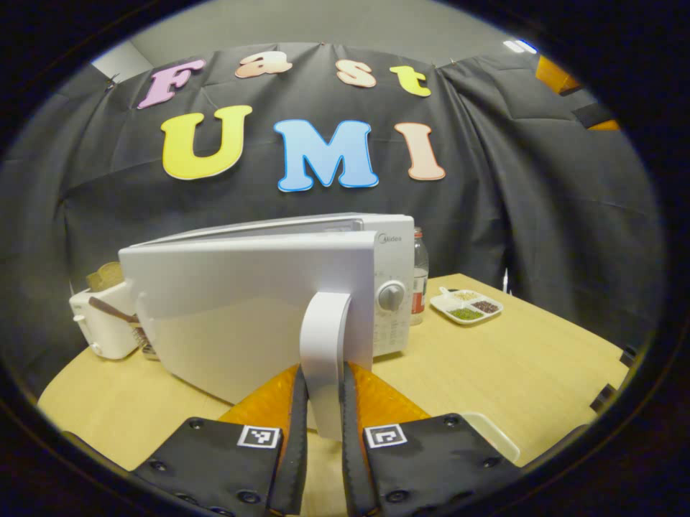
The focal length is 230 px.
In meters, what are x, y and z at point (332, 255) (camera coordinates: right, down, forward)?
(-0.007, -0.002, 0.126)

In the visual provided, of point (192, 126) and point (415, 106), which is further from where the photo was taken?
point (415, 106)

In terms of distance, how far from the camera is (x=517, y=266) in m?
0.804

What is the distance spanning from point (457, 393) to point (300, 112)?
1.027m

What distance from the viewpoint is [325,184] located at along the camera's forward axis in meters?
0.762

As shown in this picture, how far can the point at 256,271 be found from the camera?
0.134m

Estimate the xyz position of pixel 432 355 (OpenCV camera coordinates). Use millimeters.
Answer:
(166, 202, 369)

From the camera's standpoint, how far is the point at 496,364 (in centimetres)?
30.4

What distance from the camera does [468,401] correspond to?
236mm

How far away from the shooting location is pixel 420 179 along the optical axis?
841 mm

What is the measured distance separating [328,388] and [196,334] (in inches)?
5.62

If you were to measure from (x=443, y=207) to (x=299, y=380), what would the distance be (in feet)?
2.998

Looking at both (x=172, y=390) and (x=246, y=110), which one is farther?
(x=246, y=110)

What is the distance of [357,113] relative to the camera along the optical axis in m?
0.773

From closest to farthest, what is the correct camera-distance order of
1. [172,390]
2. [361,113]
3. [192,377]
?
[192,377] → [172,390] → [361,113]

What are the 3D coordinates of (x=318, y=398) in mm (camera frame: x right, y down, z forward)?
(-13, 94, 113)

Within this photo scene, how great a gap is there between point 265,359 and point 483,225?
3.309ft

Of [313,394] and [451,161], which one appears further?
[451,161]

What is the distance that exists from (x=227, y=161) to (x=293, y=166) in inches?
9.11

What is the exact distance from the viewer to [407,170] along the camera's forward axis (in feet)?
2.733

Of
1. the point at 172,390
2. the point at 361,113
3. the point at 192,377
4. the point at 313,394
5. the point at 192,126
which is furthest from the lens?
the point at 361,113

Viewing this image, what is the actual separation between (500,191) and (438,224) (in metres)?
0.391

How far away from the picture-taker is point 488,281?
0.895 metres
